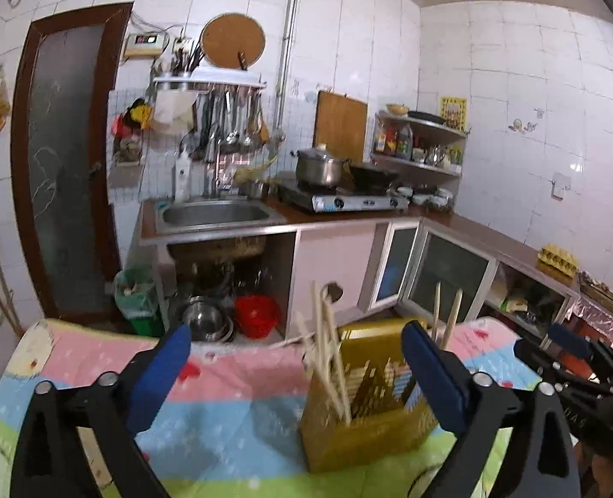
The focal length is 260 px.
- If I drew a straight line from pixel x=336, y=37 to pixel x=296, y=357, how long would it be (feet)?
- 6.2 feet
- 2.2 feet — is pixel x=218, y=272 closer than that to the camera?
- No
- Compute the depth of pixel x=371, y=49 in camera coordinates. Use feet.
- 5.0 feet
- Is pixel x=296, y=357 more distant from the camera than 0.9 feet?
- Yes
- How distant is pixel x=218, y=272 from pixel x=272, y=295 (feet)?
- 1.0 feet
- Which is nearer to the camera, would you say: pixel x=484, y=162 or pixel x=178, y=423?
- Pixel x=178, y=423
- Kindly provide the distance between pixel x=484, y=162 and pixel x=371, y=49. Use feet.
- 3.9 feet
- How far from the camera would you say pixel x=272, y=295 is (feet)?
- 4.4 feet
